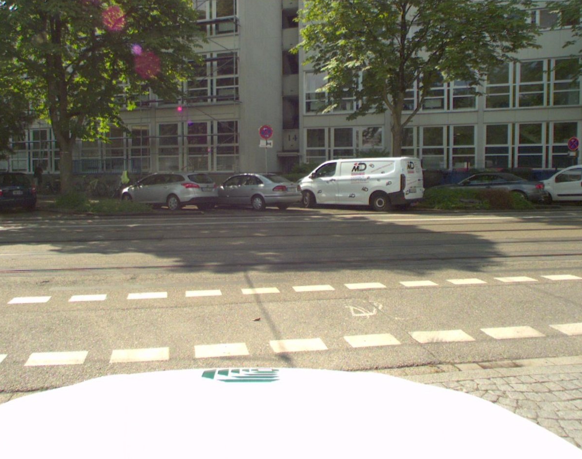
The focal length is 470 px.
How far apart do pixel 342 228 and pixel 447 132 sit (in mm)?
21748

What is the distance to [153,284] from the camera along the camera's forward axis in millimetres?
6328

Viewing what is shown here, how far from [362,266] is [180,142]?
20.8m

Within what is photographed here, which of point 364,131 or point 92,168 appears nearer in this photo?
point 92,168

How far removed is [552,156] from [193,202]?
23386 mm

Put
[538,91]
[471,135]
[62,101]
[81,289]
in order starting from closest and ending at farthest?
[81,289], [62,101], [538,91], [471,135]

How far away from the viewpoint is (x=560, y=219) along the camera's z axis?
1448 centimetres

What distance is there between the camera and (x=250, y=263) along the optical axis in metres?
7.59

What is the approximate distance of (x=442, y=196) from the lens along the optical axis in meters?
19.0

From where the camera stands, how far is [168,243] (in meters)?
9.52

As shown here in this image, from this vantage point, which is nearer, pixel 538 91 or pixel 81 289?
pixel 81 289

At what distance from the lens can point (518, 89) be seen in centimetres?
2998

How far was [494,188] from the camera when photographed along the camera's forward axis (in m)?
19.1

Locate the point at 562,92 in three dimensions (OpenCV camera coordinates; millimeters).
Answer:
(17877, -9167, 33554)

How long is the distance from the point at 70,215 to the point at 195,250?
874 cm

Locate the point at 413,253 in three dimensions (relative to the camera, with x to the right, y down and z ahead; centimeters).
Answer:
(210, 39, 877)

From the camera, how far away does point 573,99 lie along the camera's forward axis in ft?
97.3

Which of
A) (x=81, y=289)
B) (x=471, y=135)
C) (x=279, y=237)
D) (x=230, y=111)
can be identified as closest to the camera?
(x=81, y=289)

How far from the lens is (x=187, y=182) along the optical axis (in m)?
16.8

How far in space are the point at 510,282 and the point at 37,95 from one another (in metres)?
20.9

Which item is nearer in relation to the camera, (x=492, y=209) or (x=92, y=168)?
(x=492, y=209)

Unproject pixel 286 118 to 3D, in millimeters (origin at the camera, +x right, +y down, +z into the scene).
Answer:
(-497, -8424, 35805)

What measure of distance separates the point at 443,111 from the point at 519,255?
79.9 feet
